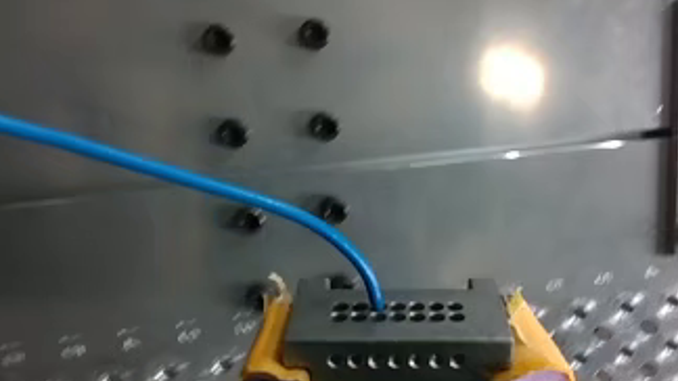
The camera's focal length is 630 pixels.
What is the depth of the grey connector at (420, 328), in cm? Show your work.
Physical size ≈ 4.1 cm
Endpoints: (287, 328), (509, 328)
Size in the image = 509 - 287 = 222 px
Depth = focal length * physical size / size in the image = 630 * 4.1 / 222 = 11.6 cm
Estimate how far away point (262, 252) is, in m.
0.224
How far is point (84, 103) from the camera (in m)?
0.202
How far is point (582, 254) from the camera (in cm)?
24.5
